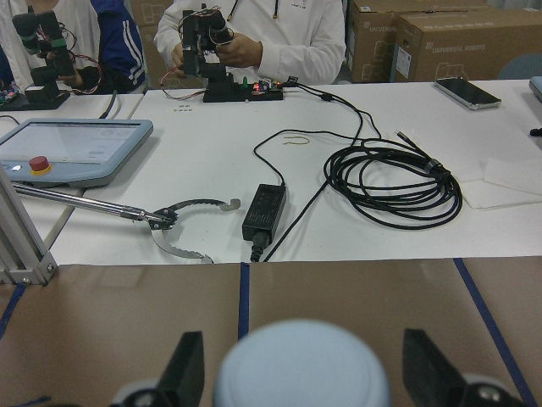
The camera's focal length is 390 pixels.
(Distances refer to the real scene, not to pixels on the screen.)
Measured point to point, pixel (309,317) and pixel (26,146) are 67.1 centimeters apart.
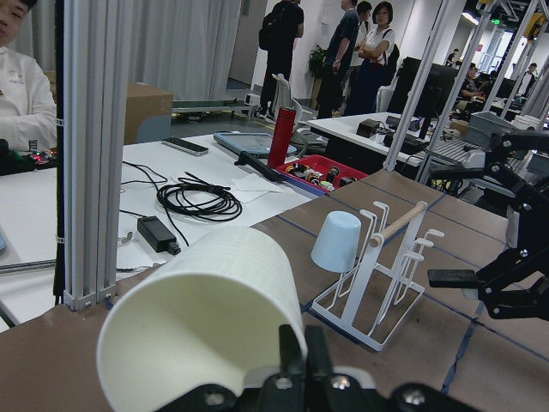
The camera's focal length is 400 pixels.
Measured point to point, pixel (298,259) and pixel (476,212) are 79.1 centimeters apart.
